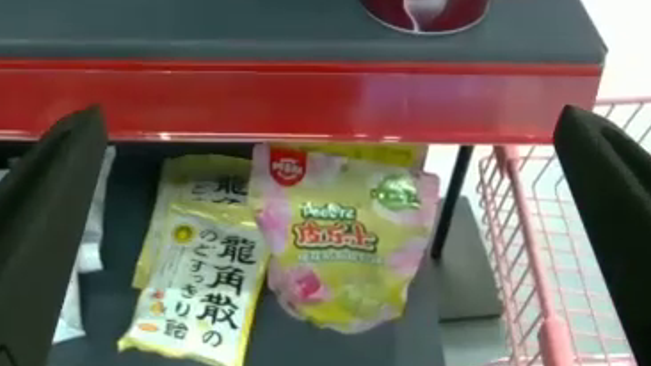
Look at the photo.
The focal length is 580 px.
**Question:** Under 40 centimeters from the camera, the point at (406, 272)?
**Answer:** No

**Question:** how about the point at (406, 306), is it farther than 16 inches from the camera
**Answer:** Yes

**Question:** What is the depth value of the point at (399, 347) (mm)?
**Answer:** 628 millimeters

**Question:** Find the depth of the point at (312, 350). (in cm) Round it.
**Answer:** 62 centimeters

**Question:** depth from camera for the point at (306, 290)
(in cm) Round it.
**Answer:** 60 centimeters

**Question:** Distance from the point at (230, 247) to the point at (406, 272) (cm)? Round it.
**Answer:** 20 centimeters

